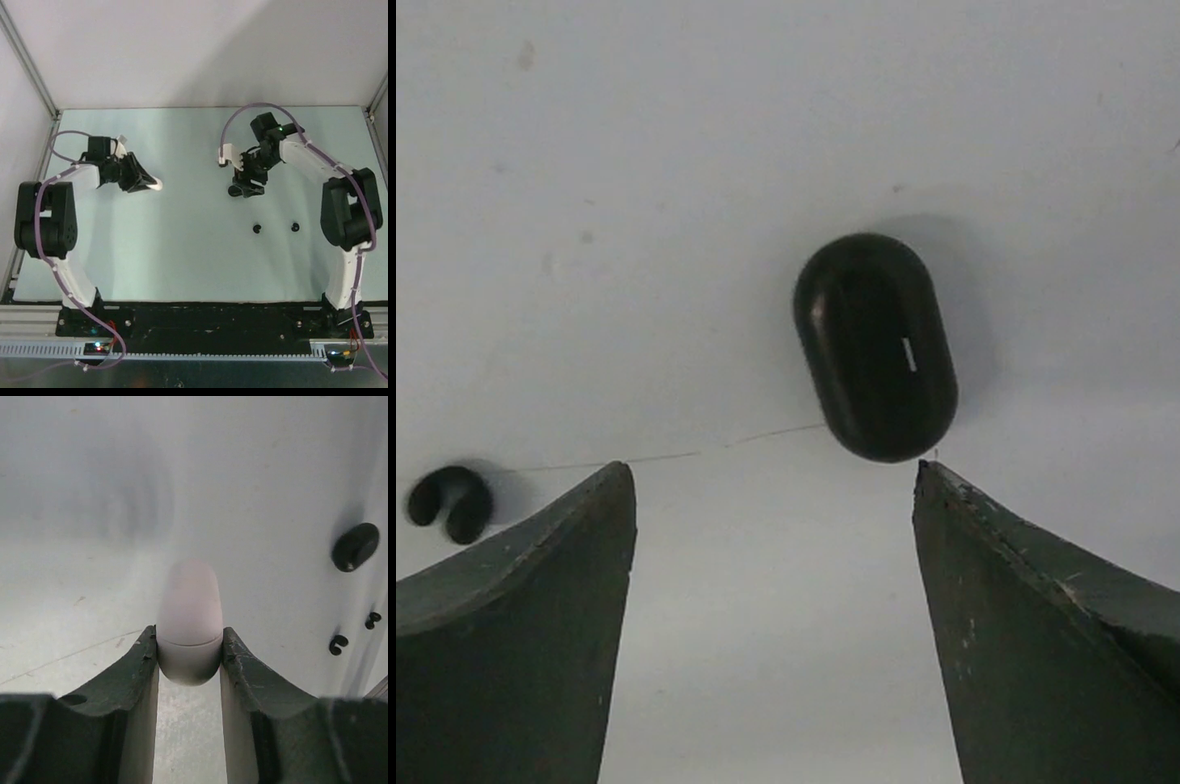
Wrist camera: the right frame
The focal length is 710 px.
### Would you mind estimating how wide the closed black case at (877, 345) is?
I'd put it at 3.9 cm.

### Actual length of the closed black case at (877, 345), please.
Maybe 6.5 cm.

### The closed black case at (877, 345) — depth?
About 19.1 cm.

